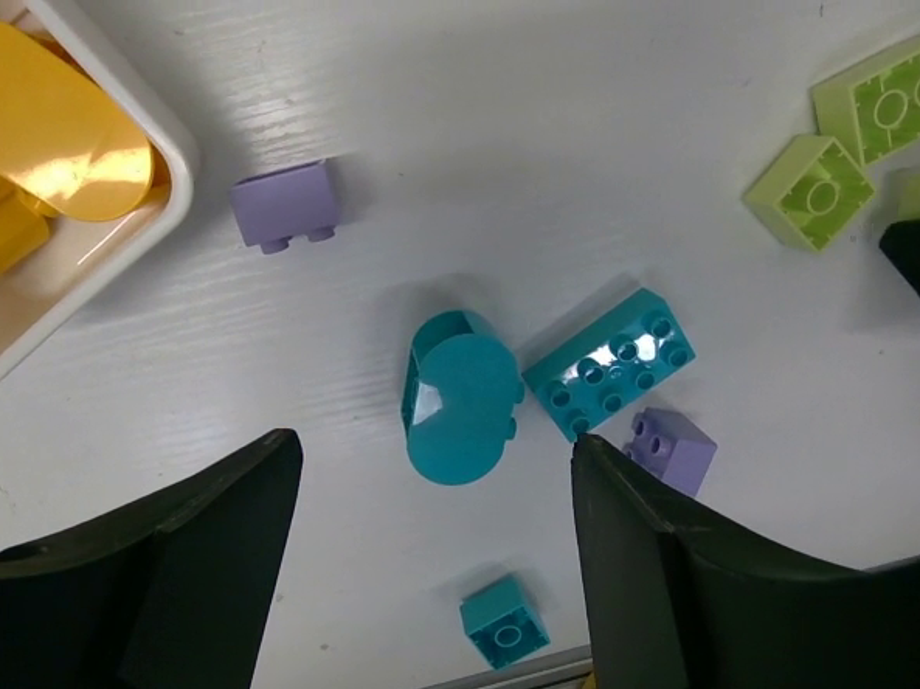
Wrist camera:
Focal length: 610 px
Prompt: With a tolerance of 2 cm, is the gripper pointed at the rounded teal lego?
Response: No

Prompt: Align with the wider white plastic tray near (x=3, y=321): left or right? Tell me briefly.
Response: That's left.

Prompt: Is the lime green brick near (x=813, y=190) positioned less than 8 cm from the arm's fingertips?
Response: No

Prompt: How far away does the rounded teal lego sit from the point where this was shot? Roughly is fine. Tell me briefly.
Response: Maybe 23 cm.

